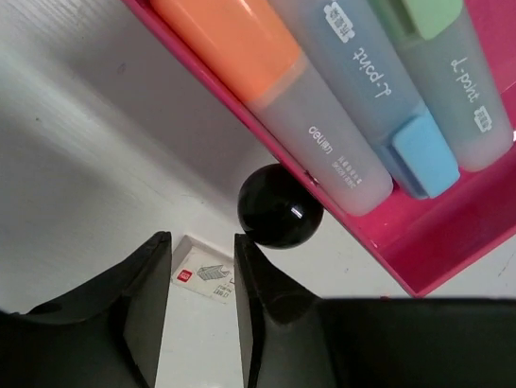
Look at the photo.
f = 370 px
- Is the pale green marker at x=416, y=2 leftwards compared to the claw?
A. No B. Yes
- A.
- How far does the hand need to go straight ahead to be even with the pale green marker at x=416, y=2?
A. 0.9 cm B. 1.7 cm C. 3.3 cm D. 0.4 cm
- C.
